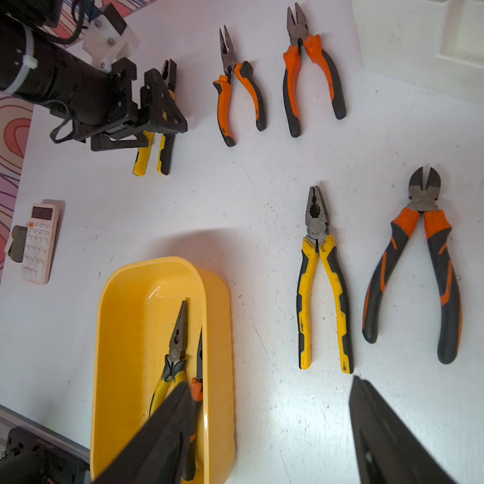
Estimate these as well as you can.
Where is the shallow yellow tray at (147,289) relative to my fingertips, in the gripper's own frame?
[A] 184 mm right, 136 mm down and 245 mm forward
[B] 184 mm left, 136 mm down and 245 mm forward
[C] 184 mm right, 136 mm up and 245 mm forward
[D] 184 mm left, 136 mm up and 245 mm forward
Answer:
[B] 184 mm left, 136 mm down and 245 mm forward
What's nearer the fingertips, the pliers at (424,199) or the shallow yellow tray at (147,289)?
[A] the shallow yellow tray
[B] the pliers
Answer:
[B] the pliers
